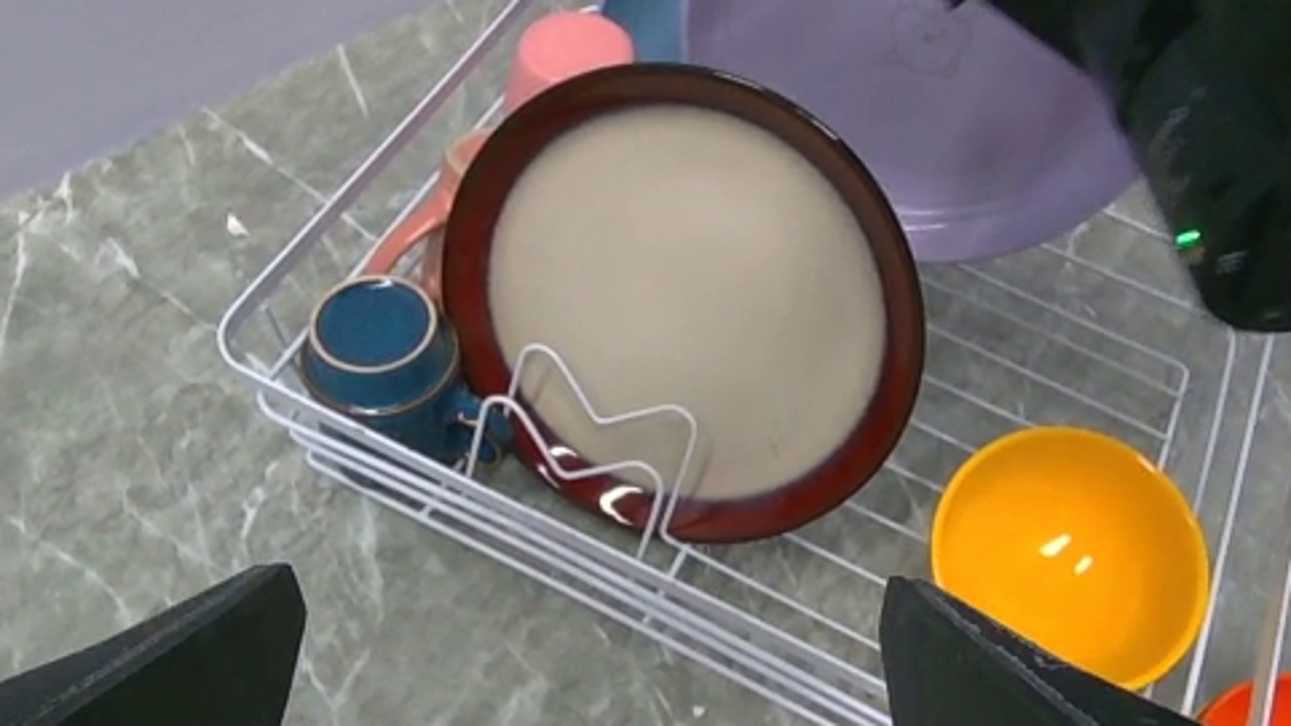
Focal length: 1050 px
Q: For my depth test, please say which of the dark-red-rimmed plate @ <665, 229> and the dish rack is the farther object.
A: the dish rack
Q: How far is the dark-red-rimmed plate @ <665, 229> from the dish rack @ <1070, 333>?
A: 278 mm
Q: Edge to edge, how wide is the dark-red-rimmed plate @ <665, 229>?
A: 176 mm
